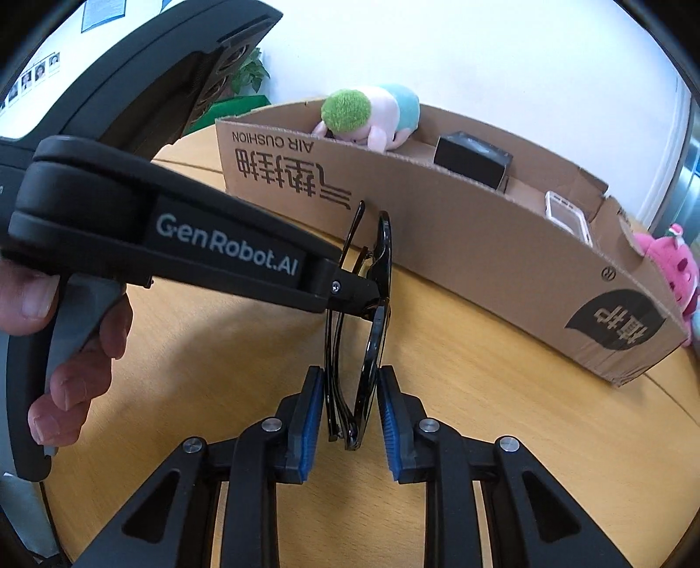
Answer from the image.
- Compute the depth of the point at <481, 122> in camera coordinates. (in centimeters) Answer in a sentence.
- The distance from the camera to the point at <481, 122> is 32.1 cm.
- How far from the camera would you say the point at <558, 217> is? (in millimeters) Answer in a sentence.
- The estimated depth of the point at <558, 217> from the camera is 277 mm.
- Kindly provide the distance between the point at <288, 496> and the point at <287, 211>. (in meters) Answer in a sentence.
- A string stretched from the point at <288, 496> to the point at <287, 211> would measure 0.211 m.
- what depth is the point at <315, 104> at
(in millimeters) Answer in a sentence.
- The point at <315, 104> sits 270 mm from the camera.
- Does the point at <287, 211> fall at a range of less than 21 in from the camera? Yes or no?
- Yes.
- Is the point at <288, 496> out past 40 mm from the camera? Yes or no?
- Yes.
